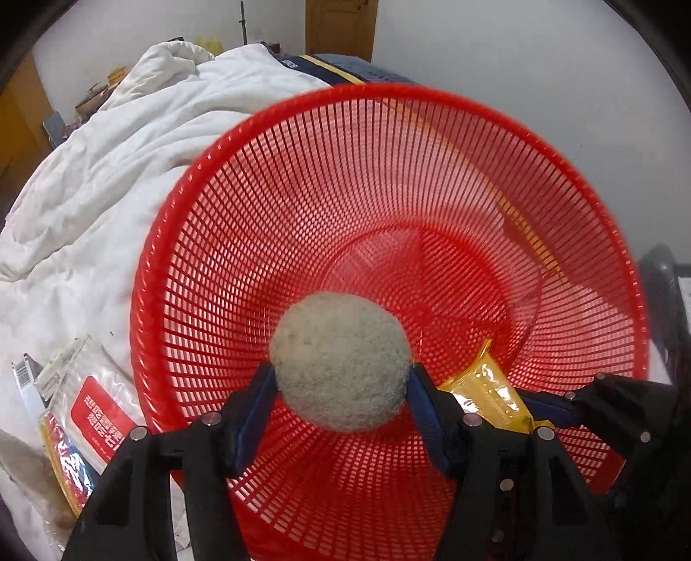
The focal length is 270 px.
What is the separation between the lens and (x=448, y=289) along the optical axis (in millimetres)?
219

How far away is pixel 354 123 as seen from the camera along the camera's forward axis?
0.184 meters

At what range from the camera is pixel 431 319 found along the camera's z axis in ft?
0.665

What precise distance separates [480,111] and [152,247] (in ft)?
0.885

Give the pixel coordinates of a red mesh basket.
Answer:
(277,143)

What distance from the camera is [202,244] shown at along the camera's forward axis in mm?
135

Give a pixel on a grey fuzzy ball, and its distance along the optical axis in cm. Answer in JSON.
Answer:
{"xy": [341, 363], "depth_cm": 9.7}

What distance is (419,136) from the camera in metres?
0.202

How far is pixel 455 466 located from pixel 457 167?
247 mm

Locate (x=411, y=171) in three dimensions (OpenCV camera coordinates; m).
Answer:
(0.066, -0.119, 0.225)

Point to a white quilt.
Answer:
(99, 181)

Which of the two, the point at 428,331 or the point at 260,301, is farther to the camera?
the point at 428,331

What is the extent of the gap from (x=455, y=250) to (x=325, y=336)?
0.178 m

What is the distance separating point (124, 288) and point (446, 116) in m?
0.299

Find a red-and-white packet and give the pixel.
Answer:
(93, 414)

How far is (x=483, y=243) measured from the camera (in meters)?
0.225

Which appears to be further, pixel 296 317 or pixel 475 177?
pixel 475 177

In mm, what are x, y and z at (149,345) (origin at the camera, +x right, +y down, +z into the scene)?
(-81, 20, 89)

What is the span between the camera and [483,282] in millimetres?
216

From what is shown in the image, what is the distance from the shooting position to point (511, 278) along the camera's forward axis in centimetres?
21.3
